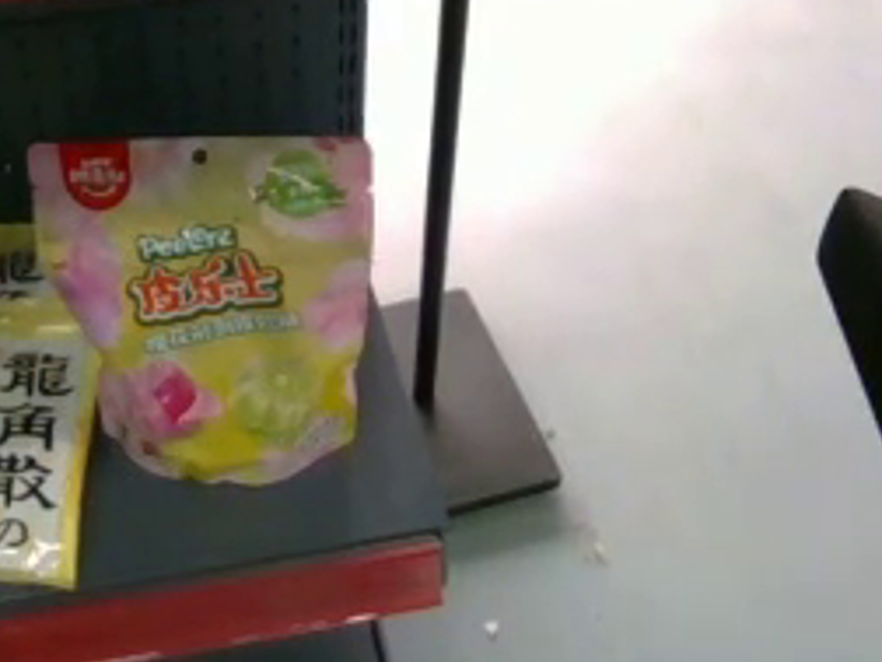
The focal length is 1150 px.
What's the depth to the candy bags at pixel <204, 306> in inches? No need to be exact. Roughly 24 inches.
Do you know how wide the candy bags at pixel <204, 306> is in inches? No need to be exact. Roughly 6 inches.
